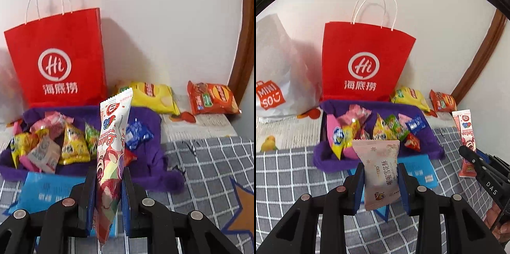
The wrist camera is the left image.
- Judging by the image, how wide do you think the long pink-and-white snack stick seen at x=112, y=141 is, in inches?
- 0.7 in.
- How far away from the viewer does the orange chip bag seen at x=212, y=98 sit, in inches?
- 16.0 in.
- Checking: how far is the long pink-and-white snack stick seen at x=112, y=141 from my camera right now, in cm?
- 10.8 cm.
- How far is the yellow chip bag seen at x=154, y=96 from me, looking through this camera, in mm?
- 417 mm.
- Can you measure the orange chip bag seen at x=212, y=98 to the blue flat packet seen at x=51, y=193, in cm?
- 48.4 cm.
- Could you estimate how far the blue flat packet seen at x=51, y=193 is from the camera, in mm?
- 213 mm.
